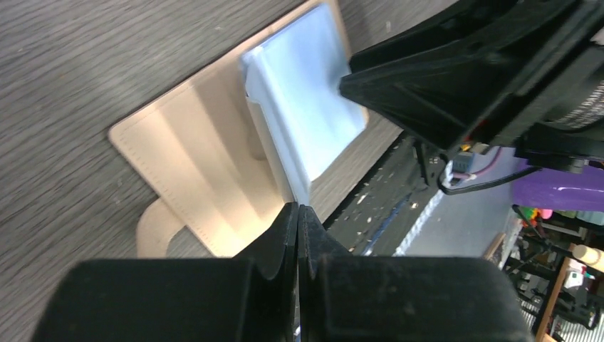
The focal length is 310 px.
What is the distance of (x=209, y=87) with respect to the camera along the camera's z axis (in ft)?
0.519

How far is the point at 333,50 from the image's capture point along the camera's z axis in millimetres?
204

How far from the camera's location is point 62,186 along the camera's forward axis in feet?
0.416

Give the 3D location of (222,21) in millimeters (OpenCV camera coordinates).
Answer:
(-41, -77, 158)

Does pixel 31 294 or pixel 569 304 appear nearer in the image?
pixel 31 294

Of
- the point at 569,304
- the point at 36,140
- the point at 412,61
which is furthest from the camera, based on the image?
the point at 569,304

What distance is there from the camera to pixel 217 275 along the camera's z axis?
1.30 inches

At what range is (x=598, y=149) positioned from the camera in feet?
0.849

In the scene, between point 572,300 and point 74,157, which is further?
point 572,300

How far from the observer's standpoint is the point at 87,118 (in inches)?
5.04

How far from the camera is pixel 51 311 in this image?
3.1 cm

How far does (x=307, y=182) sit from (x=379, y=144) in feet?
0.313

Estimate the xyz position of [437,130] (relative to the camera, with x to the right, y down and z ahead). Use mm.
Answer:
(85, -26, 193)

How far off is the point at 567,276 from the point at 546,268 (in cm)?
35.5

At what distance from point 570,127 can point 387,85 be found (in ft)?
0.336

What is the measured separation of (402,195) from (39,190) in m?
0.292

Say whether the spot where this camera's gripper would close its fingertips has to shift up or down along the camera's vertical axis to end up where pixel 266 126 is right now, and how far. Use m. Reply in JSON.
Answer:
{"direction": "up", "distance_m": 0.045}

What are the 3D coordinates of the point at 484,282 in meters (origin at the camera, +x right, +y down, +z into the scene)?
(0.020, 0.012, 0.033)

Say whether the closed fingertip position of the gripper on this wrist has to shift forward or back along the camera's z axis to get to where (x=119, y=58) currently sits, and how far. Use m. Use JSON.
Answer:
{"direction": "back", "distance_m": 0.018}

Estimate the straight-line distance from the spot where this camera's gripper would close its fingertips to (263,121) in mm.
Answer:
59

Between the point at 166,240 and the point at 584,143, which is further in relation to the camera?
the point at 584,143

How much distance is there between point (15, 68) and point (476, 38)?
0.644ft

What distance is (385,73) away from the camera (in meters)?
0.179

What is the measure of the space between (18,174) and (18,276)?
42 mm

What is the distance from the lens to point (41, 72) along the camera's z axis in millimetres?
115

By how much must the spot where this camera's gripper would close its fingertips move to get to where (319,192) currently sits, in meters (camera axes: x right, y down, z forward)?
(0.017, -0.002, 0.087)

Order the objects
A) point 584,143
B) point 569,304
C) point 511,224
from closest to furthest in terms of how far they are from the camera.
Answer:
point 584,143 < point 511,224 < point 569,304
